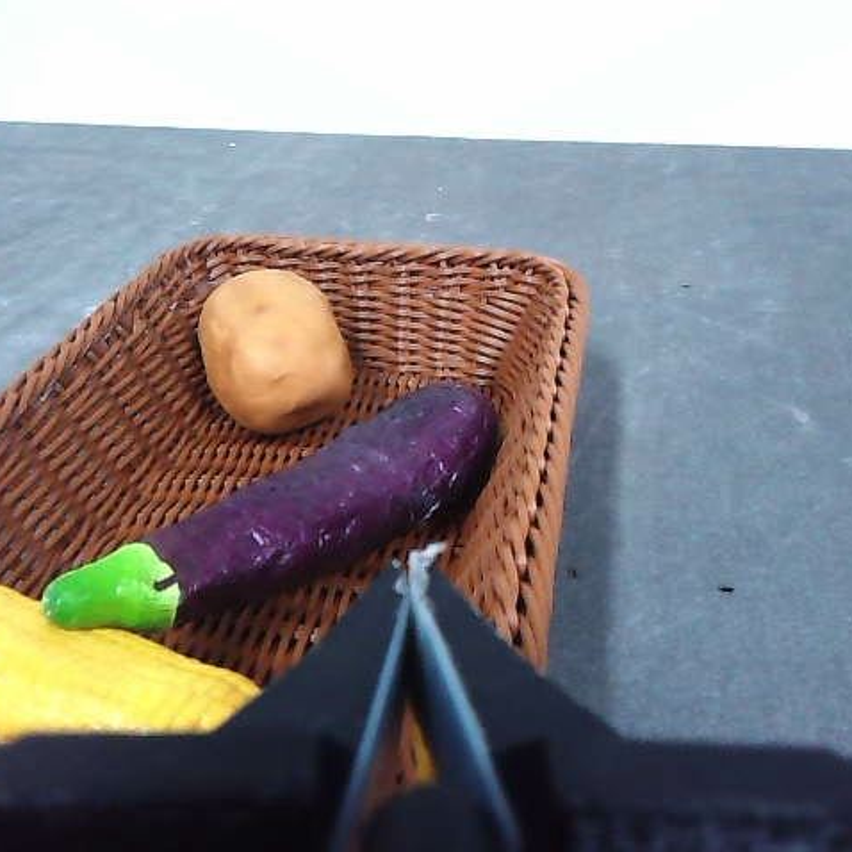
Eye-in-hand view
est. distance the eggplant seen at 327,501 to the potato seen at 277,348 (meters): 0.08
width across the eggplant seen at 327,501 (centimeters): 3
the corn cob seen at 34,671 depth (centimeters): 19
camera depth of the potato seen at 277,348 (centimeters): 30
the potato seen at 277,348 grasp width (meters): 0.05
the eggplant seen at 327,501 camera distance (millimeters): 245
